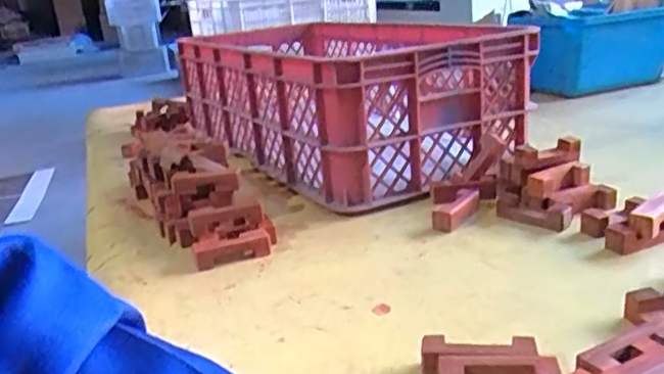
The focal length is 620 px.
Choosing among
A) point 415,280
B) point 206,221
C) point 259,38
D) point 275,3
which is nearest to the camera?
point 415,280

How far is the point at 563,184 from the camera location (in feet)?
2.281

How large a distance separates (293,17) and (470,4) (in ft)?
2.199

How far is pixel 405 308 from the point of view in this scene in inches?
20.24

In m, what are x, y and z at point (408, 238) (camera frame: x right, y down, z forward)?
(0.079, 0.053, 0.639)

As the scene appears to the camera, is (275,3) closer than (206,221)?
No

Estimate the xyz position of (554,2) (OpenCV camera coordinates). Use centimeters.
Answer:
(40.1, -33.3, 111.6)

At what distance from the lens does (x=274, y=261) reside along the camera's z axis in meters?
0.632

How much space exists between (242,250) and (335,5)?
4.954 ft

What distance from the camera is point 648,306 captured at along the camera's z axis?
453 mm

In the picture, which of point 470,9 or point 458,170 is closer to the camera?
point 458,170

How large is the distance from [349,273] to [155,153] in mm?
326

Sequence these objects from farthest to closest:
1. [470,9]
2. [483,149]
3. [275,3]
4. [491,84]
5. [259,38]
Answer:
1. [470,9]
2. [275,3]
3. [259,38]
4. [491,84]
5. [483,149]

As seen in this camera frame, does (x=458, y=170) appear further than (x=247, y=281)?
Yes

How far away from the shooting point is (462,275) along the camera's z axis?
0.559 m

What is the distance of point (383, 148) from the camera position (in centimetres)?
71.3

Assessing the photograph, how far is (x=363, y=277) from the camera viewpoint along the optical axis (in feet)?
1.876

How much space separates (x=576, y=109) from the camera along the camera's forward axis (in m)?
1.103

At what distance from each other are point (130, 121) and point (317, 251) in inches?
30.66

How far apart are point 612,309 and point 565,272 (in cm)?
7.9

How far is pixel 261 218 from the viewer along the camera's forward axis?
65.7 centimetres

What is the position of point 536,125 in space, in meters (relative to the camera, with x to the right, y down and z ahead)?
(0.375, -0.113, 1.130)

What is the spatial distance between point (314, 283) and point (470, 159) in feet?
1.000
